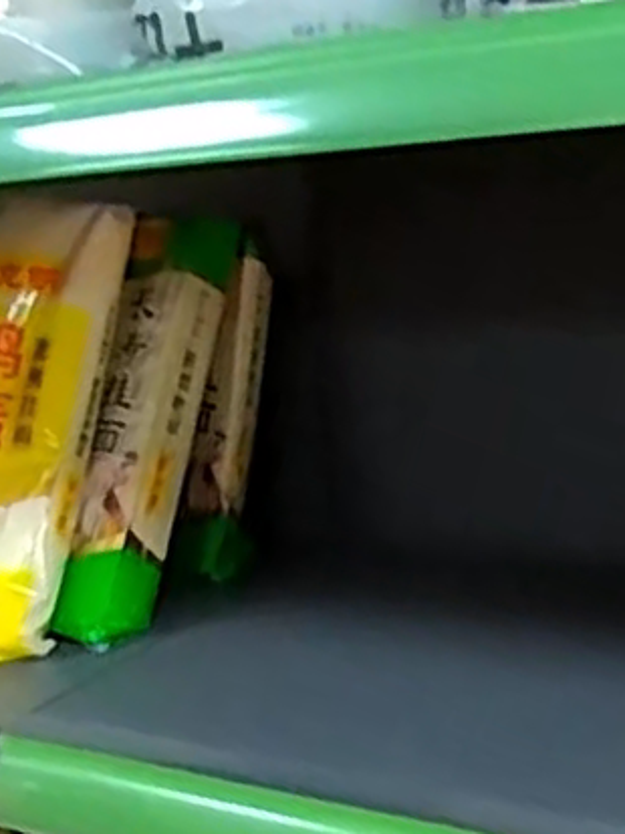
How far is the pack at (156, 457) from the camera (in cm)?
71.4
